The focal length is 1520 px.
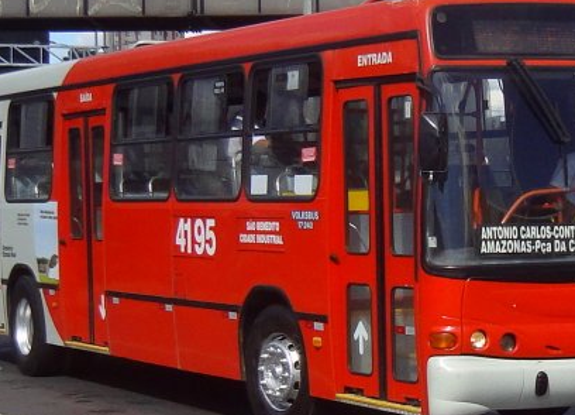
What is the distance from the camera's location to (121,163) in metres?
14.2

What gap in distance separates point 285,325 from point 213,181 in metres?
1.61

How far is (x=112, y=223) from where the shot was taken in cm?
1430

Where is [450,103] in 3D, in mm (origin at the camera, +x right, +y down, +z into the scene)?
(1057, -673, 9838)

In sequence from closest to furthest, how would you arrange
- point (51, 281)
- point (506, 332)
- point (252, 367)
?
point (506, 332) < point (252, 367) < point (51, 281)

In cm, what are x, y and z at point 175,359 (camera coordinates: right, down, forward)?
(-96, 130, 1310)

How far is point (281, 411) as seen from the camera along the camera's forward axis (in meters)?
11.5

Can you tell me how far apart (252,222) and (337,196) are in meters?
1.21

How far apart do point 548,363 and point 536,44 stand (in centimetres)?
213

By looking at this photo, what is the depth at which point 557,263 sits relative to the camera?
32.3 ft

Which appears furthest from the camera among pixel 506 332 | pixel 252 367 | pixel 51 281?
pixel 51 281

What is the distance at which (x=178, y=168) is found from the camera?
13079 mm

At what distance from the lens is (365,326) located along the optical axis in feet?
34.6

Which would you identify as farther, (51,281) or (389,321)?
(51,281)

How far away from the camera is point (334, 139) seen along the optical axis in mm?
10895

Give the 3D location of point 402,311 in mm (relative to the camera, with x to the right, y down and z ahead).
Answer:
(768, 693, 10156)

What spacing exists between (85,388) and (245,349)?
355cm

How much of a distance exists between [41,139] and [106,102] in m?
1.80

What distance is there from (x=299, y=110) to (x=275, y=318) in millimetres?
1606

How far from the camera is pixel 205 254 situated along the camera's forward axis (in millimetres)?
12574

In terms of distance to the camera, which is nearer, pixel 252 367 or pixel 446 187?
pixel 446 187

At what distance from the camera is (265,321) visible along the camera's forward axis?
38.7 feet

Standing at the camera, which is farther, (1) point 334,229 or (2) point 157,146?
(2) point 157,146
